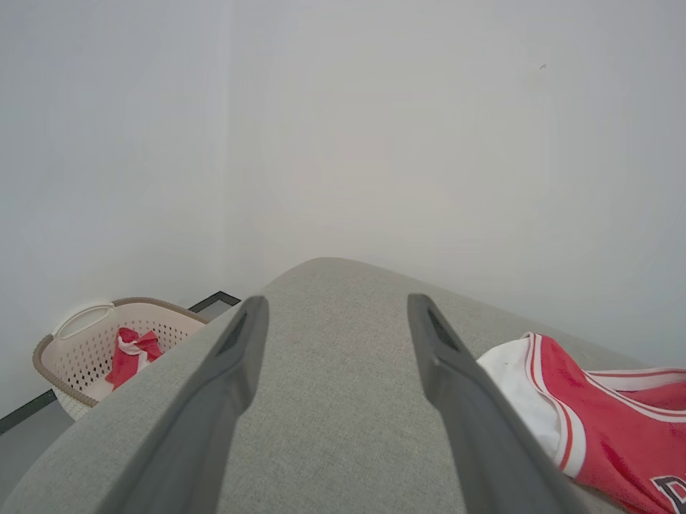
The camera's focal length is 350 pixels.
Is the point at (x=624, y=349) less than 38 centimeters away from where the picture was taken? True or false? false
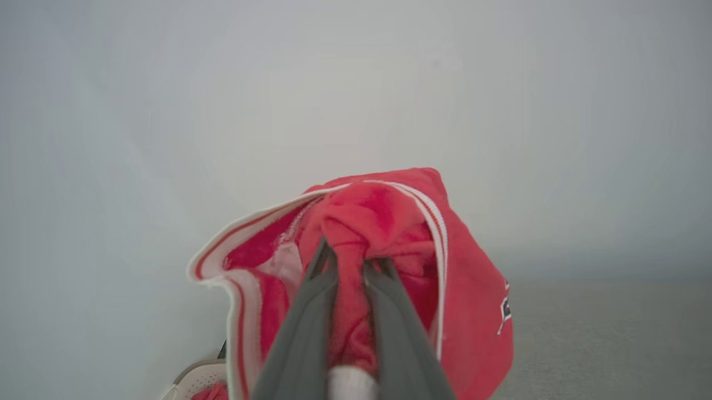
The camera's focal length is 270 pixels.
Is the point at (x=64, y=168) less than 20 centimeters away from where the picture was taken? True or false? false
